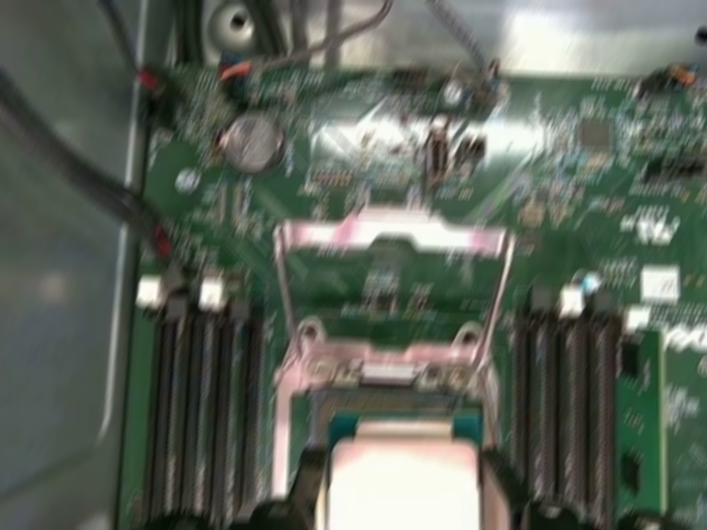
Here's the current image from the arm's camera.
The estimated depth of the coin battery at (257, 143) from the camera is 18.1 centimetres.
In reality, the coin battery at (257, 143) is 2.1 centimetres wide.
